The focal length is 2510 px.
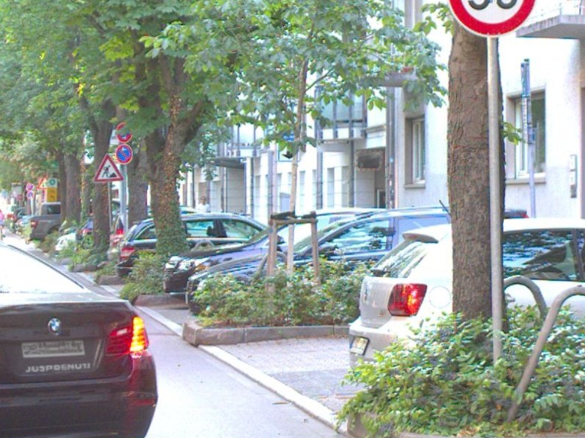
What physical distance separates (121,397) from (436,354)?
3476mm

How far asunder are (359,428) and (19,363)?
4936 millimetres

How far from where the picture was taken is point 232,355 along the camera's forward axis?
89.5 feet

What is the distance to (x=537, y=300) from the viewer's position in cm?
1849

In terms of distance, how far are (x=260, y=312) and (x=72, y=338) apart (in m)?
16.7

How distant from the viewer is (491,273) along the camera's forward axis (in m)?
16.6

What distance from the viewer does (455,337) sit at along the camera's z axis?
16.3m

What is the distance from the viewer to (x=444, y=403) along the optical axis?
1583 cm

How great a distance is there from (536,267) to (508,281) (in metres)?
2.22

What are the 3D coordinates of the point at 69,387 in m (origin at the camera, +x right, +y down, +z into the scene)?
(-1.18, 0.89, 13.22)

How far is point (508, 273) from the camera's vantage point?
54.3 ft

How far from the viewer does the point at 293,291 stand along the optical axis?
96.8ft

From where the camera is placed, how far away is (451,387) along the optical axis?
16.0 metres

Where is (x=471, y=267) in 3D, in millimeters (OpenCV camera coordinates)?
(1324, 360, 18620)

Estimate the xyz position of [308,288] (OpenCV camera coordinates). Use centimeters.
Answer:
(19, 81, 2935)

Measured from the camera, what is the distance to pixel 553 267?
1870 centimetres

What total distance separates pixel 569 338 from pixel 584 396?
38 cm
